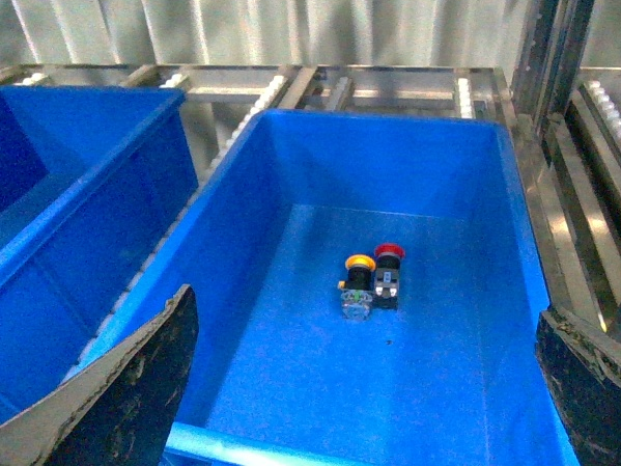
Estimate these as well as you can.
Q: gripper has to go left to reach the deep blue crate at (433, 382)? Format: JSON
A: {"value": false}
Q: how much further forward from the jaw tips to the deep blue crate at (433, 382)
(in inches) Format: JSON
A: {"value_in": 8.8}
